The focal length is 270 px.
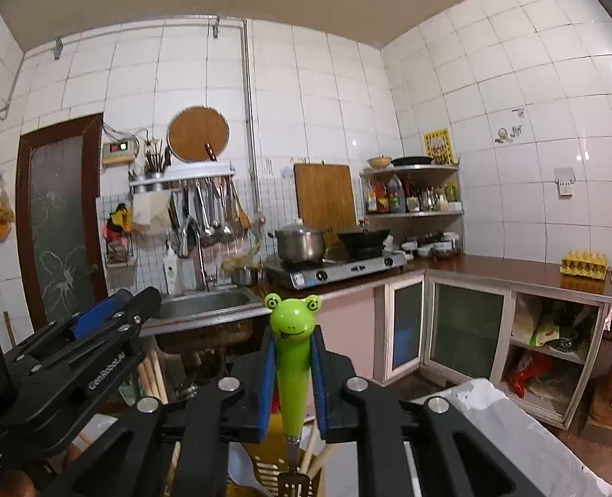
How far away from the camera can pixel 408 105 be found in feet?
6.423

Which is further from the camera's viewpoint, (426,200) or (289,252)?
(426,200)

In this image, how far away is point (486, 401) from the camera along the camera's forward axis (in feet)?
1.038

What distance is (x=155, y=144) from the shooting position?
1.234m

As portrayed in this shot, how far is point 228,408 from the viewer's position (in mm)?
67

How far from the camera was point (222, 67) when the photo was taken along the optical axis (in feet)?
4.629

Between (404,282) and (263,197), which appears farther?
(263,197)

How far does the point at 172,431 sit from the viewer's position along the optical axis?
0.191 feet

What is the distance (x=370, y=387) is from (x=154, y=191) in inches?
54.83

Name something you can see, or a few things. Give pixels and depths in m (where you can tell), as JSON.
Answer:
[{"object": "green frog handle", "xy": [292, 356], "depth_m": 0.108}, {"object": "grey-and-white cloth", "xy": [520, 451]}]

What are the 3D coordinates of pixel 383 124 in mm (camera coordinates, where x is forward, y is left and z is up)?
(2030, -661, 1053)

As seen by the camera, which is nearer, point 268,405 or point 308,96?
point 268,405

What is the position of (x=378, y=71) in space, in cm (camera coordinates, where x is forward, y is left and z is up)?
(201.7, -68.3, 163.5)

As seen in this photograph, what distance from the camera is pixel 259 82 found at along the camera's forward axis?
5.035ft

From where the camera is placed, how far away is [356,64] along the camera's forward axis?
6.260ft

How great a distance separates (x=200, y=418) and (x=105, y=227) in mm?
1528

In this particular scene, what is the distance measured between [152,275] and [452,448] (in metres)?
1.538

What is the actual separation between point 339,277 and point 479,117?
1505 mm
